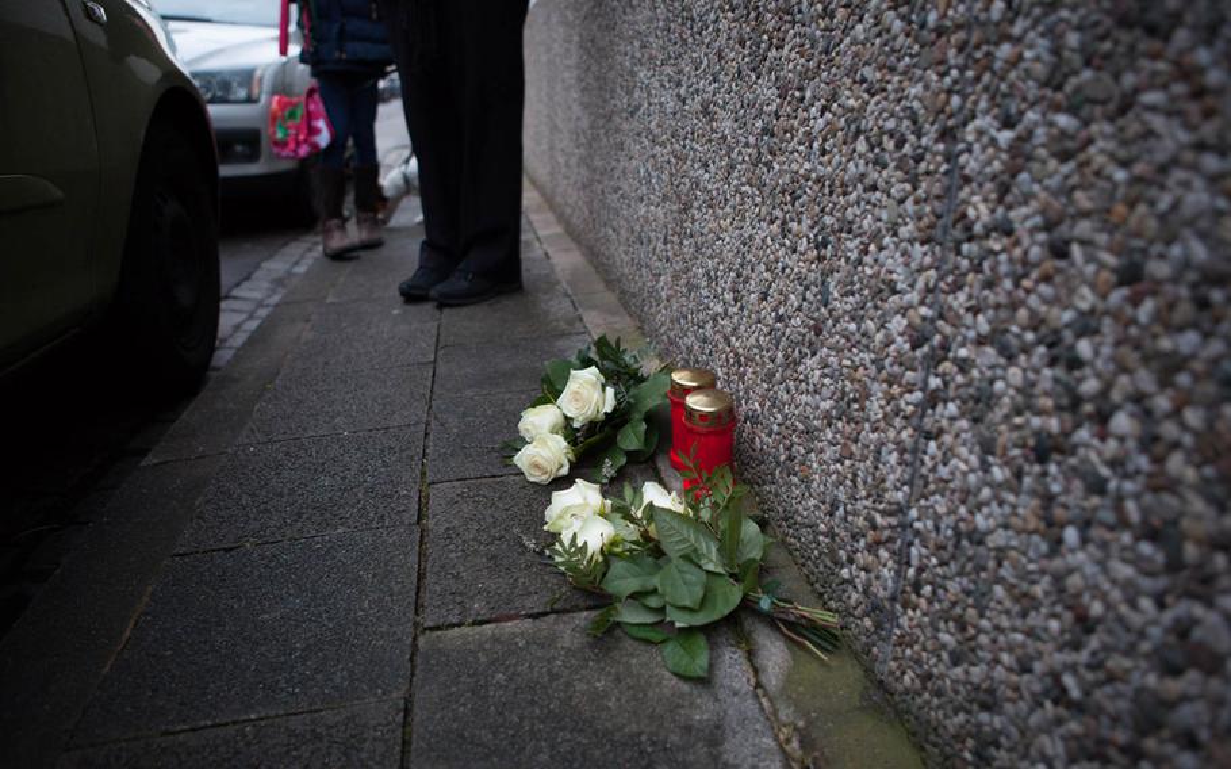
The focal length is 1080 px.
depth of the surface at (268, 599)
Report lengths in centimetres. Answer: Close to 128.6 cm.
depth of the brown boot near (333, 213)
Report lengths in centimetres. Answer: Close to 307.3 cm.
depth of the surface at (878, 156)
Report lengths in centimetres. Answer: Close to 105.1 cm.
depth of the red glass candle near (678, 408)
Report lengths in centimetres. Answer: Close to 143.1 cm.
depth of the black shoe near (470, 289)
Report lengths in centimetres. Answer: Close to 232.6 cm.
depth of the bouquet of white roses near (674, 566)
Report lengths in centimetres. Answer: Close to 121.0 cm.
